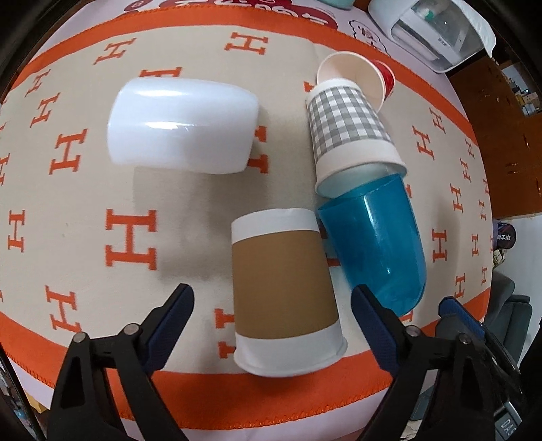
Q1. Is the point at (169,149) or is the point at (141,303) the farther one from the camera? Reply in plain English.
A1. Seen from the camera, of the point at (169,149) and the point at (141,303) the further one is the point at (141,303).

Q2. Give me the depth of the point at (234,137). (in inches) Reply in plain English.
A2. The camera's distance to the point at (234,137) comes out to 4.3 inches.

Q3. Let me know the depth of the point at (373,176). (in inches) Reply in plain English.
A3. The camera sees the point at (373,176) at a depth of 4.4 inches.

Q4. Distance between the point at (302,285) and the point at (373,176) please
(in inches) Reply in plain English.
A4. The direct distance between the point at (302,285) and the point at (373,176) works out to 3.0 inches.

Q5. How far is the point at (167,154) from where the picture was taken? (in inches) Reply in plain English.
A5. Judging by eye, the point at (167,154) is 4.3 inches from the camera.

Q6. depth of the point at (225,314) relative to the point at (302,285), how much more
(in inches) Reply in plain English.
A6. From the viewpoint, the point at (225,314) is farther than the point at (302,285) by approximately 1.8 inches.

